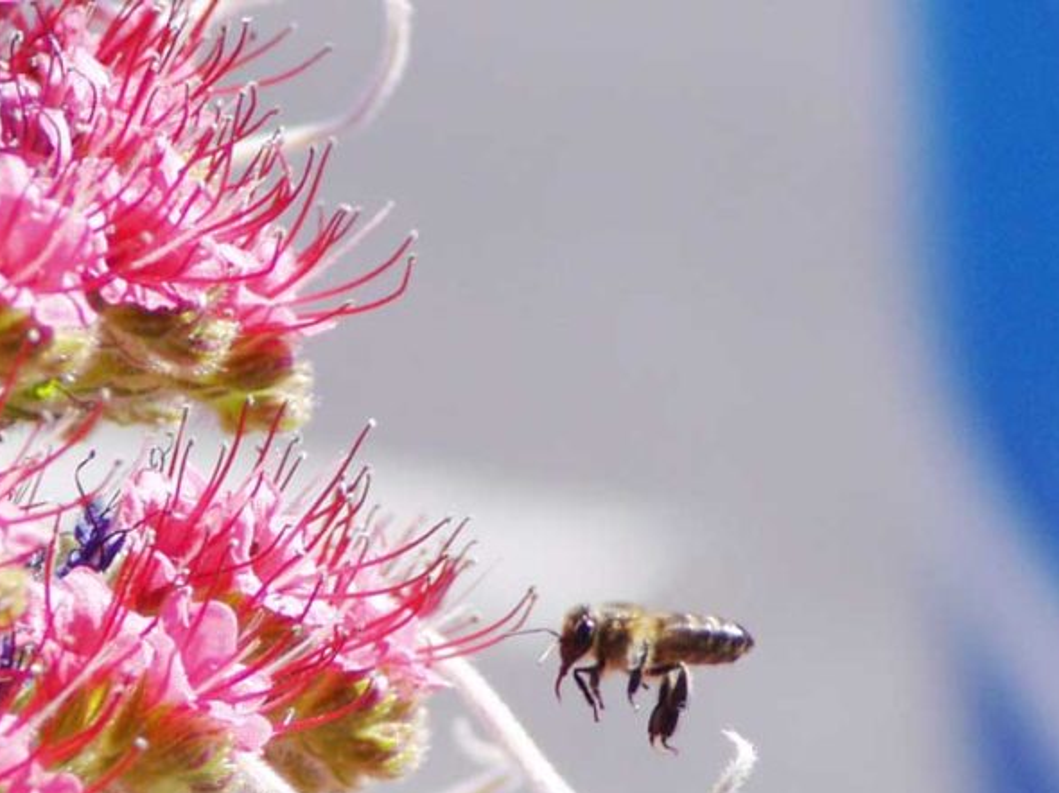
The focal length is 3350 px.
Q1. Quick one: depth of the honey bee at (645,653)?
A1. 252 mm

